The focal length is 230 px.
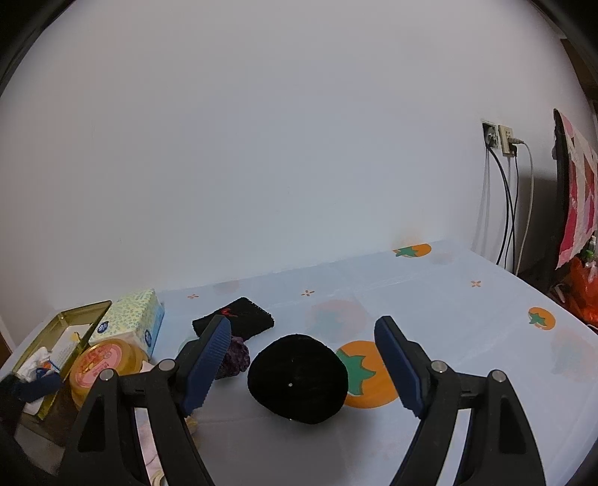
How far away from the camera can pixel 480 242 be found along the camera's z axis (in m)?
0.483

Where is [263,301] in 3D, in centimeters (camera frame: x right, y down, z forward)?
(-5.8, 6.8, 34.8)

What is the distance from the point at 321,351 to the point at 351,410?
6.2 cm

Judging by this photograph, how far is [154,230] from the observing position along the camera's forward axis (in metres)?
0.373

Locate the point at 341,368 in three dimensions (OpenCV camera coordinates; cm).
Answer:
(3.0, 8.1, 15.4)

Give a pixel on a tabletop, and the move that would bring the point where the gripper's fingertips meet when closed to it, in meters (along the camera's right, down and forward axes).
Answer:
[467, 318], offset (0.206, 0.039, 0.095)

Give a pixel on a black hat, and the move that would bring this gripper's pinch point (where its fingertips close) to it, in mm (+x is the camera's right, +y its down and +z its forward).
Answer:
(297, 378), offset (-4, 55, 30)

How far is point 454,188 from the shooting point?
1.385 ft

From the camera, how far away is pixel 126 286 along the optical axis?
40.5 centimetres

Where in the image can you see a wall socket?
[506,142]

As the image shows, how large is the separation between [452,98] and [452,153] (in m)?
0.139

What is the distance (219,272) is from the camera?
42.3 centimetres

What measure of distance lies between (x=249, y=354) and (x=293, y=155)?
31.2cm

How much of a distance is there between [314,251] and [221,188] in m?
0.206

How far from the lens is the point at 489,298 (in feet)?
0.797

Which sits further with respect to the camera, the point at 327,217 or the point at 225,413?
the point at 327,217

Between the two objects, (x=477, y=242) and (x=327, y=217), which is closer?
(x=327, y=217)

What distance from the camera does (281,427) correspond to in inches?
5.88

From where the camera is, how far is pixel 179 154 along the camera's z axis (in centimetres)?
33.1

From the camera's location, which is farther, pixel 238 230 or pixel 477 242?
pixel 477 242

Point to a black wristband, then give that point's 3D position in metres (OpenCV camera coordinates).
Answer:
(236, 318), at (-0.084, 0.079, 0.285)
